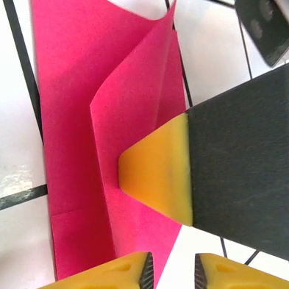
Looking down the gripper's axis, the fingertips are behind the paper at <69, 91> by 54 millimeters.
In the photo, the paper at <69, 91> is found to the left of the gripper.
